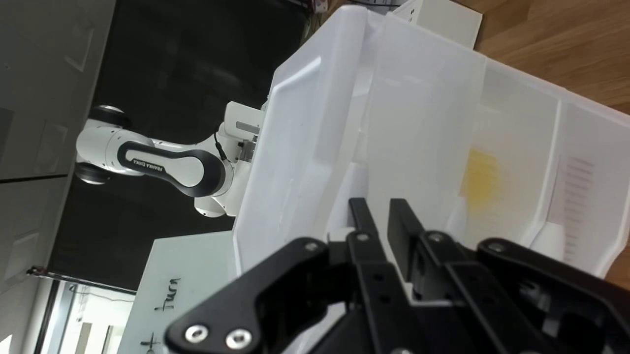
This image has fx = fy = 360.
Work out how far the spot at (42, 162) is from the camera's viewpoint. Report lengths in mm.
3548
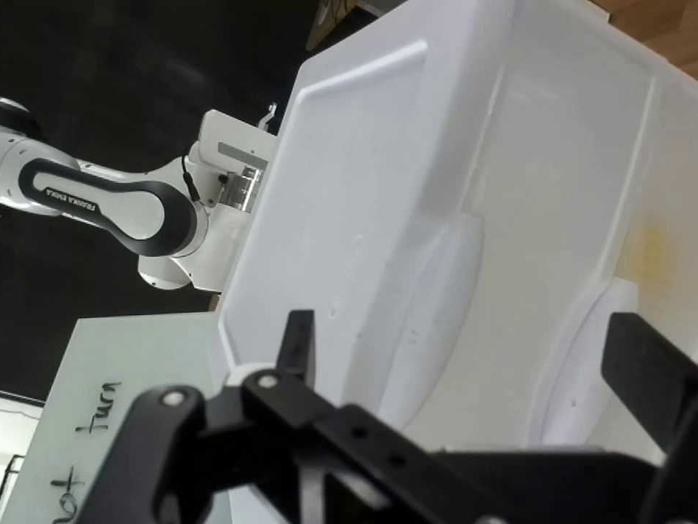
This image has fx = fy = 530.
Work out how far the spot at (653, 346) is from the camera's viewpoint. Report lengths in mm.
133
